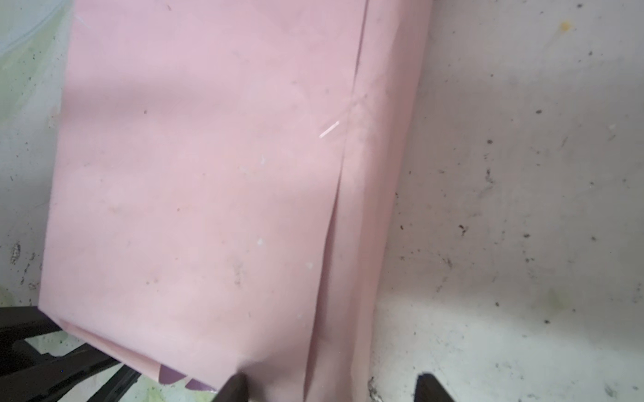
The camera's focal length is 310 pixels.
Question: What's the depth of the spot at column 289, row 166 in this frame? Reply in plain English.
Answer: The spot at column 289, row 166 lies at roughly 9.3 cm from the camera.

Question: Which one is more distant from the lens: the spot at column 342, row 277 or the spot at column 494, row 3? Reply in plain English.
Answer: Checking the spot at column 342, row 277 against the spot at column 494, row 3, the farther from the camera turns out to be the spot at column 494, row 3.

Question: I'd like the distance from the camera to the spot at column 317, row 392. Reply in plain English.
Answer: The estimated depth of the spot at column 317, row 392 from the camera is 8.7 cm.

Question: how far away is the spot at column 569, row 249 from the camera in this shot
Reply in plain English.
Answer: The range from the camera to the spot at column 569, row 249 is 13.2 cm.

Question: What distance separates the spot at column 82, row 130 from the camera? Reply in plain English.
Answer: The spot at column 82, row 130 is at a depth of 13.1 cm.

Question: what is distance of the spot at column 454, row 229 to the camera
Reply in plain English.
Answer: The picture puts the spot at column 454, row 229 at a depth of 14.9 cm.

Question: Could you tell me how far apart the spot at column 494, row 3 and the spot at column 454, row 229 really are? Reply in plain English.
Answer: A string stretched from the spot at column 494, row 3 to the spot at column 454, row 229 would measure 10.3 cm.

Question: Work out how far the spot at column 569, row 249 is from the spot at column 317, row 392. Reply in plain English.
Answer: The distance from the spot at column 569, row 249 to the spot at column 317, row 392 is 12.3 cm.

